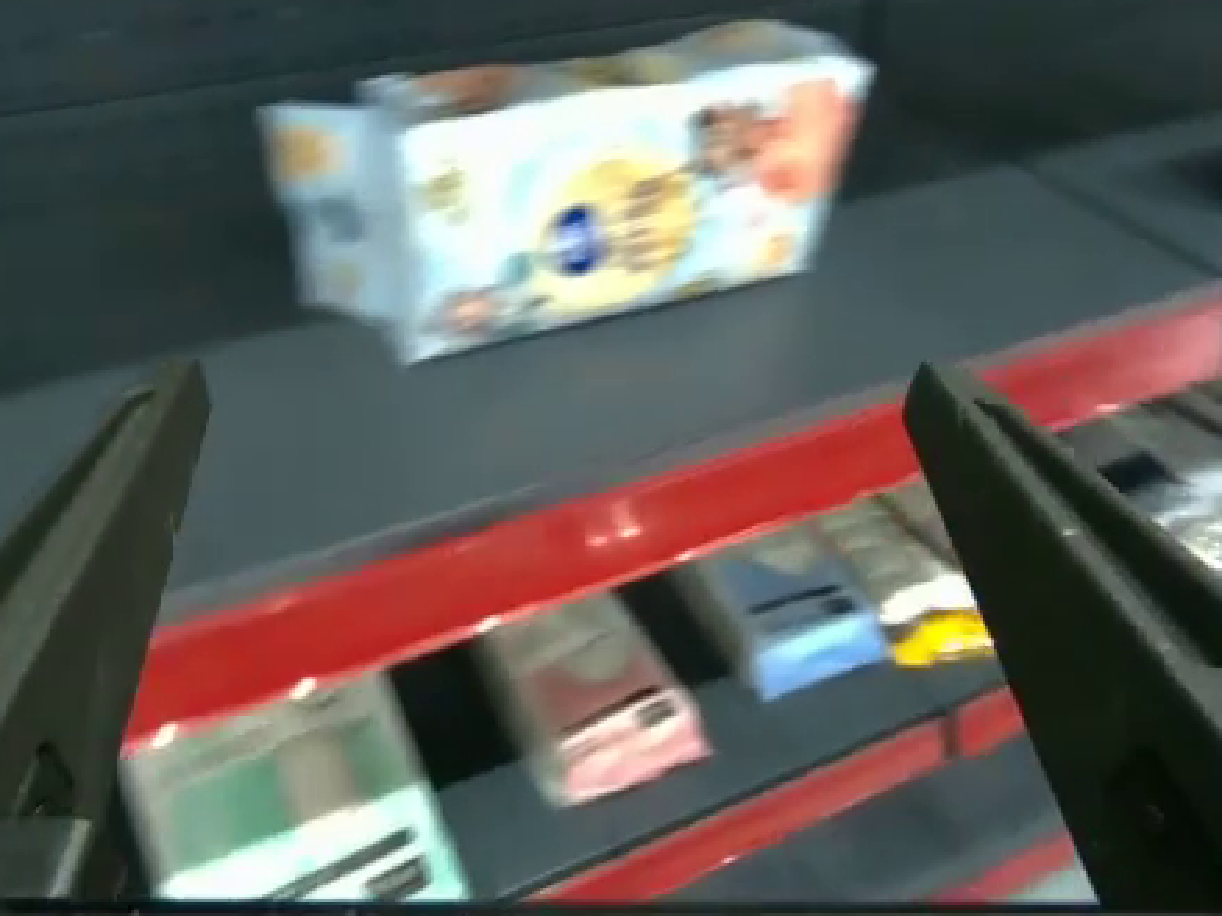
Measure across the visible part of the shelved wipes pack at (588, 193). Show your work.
Actual size ≈ 11.1 cm
Edges: (557, 62), (616, 311)
Size in the image = √((616 − 557)² + (311 − 62)²) = 256 px
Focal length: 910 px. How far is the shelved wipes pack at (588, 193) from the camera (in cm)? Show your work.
Depth = focal length × actual size ÷ size in the image = 910 × 11.1 ÷ 256 = 39.5 cm
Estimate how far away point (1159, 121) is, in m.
0.60
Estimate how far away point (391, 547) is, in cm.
33.9
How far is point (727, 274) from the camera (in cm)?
43.3
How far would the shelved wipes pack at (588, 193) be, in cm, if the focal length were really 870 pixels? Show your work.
Depth = focal length × actual size ÷ size in the image = 870 × 11.1 ÷ 256 = 37.7 cm
